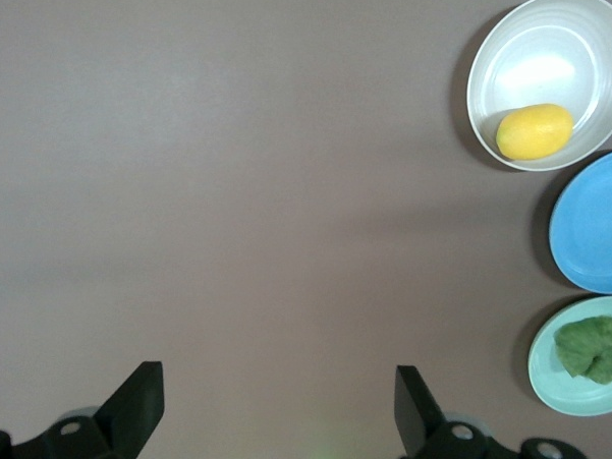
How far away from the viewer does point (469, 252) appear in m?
0.544

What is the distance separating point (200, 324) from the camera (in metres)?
0.571

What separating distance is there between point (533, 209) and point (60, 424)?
0.569 m

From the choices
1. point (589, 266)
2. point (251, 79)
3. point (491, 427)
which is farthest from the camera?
point (491, 427)

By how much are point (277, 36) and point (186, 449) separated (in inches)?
24.83

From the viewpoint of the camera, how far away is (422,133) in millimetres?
500

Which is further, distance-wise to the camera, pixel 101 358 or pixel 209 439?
pixel 209 439

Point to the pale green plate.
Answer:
(576, 395)

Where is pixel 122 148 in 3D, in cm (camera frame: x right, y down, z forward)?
(-23.4, -10.4, 50.2)

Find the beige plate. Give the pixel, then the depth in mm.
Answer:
(546, 58), 473 mm

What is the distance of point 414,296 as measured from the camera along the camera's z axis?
561 mm

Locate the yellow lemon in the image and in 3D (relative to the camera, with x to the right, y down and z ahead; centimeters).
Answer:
[535,129], at (25.6, -11.1, 43.9)

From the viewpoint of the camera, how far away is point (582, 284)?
53.3 cm

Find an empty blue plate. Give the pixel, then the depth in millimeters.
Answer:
[597,226], 525 millimeters

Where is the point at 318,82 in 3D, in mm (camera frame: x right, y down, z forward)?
(15, -179, 483)

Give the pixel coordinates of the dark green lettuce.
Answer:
(592, 347)

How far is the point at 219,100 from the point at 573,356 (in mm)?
609

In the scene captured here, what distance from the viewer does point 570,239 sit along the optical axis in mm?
527

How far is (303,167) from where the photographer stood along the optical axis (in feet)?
1.675

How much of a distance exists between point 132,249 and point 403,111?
402mm

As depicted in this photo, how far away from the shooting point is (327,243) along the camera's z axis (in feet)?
1.768

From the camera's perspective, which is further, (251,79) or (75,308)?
(75,308)
